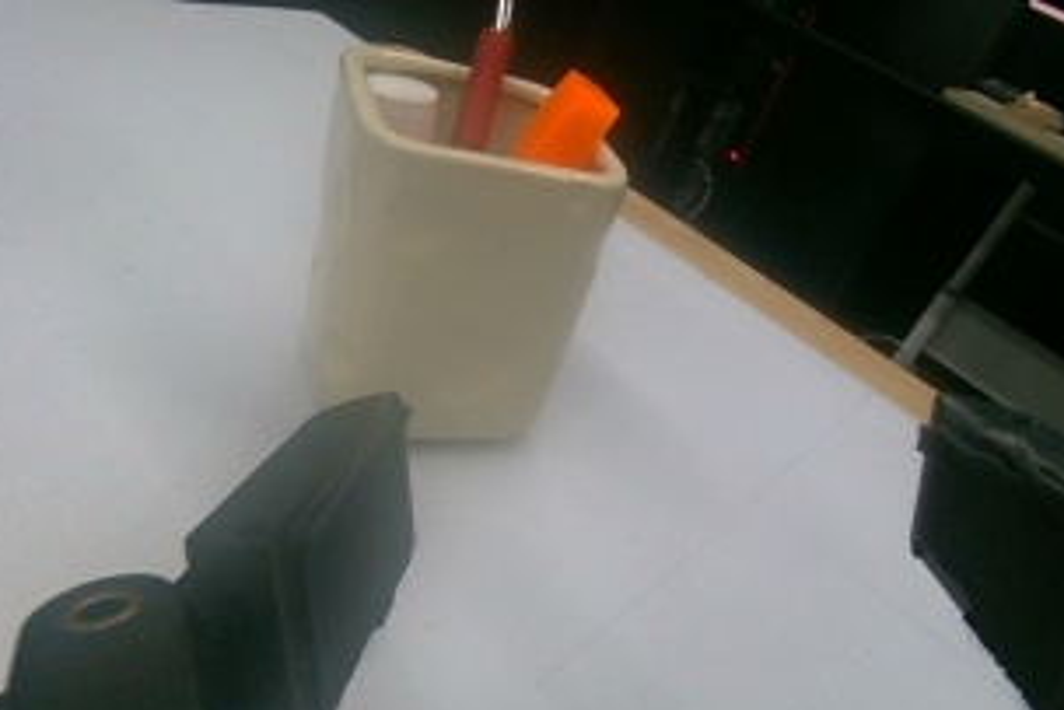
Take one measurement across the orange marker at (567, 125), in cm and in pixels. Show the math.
Real span ≈ 2.2 cm
Edges: (540, 110), (601, 143)
Span in the image = √((601 - 540)² + (143 - 110)²) = 69 px
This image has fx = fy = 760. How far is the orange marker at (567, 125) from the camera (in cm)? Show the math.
Distance from the camera = focal length × real span / span in the image = 760 × 2.2 / 69 = 24.2 cm
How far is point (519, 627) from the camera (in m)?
0.225
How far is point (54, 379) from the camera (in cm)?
23.6
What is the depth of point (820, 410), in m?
0.388
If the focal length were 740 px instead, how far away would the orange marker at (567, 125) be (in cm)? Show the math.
Distance from the camera = focal length × real span / span in the image = 740 × 2.2 / 69 = 23.6 cm
